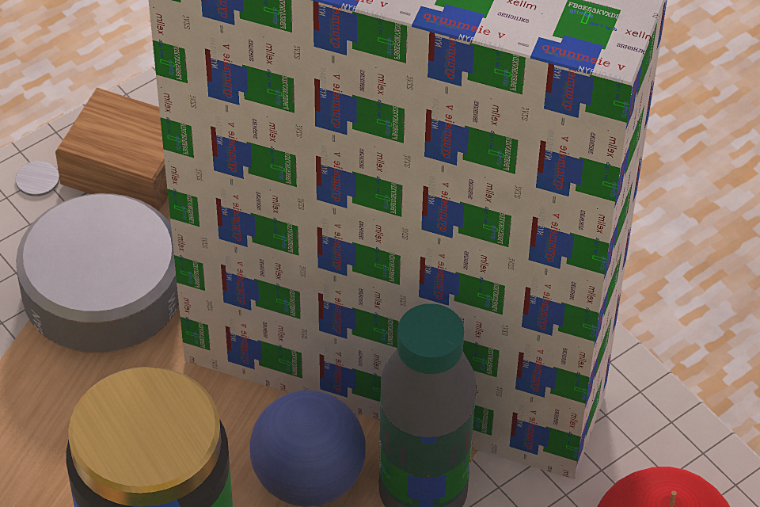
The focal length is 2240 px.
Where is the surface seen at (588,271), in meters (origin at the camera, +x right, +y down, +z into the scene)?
(0.092, 0.008, 0.987)

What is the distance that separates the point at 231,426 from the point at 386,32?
294 mm

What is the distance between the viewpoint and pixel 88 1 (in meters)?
2.190

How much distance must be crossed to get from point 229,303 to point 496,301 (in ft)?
0.489

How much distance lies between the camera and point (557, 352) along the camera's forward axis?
1041 millimetres

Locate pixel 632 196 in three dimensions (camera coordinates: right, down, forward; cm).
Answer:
(11.4, -2.6, 101.0)

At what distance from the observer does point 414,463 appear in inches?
41.59

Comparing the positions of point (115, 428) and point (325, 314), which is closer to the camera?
point (115, 428)

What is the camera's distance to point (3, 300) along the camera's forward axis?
118.3cm

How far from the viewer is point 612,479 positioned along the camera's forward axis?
111.8 centimetres

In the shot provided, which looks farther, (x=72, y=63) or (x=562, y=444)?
(x=72, y=63)

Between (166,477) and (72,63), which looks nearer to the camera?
(166,477)

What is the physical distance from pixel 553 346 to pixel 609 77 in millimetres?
187

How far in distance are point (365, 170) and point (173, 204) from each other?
115 mm

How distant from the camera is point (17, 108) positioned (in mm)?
2102

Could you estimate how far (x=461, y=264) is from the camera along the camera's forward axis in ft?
3.330

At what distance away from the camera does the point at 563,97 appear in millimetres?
907
